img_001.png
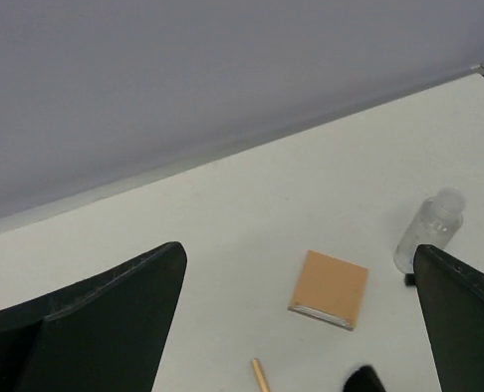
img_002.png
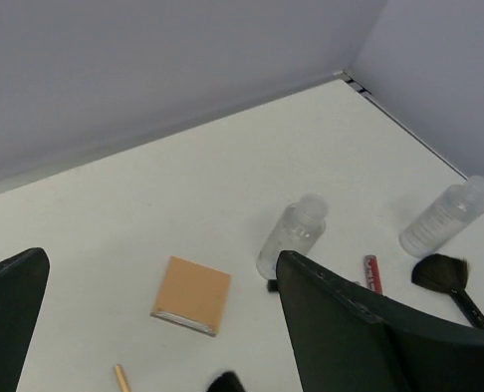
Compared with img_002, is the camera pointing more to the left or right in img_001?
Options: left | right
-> left
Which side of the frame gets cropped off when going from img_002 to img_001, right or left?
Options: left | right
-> right
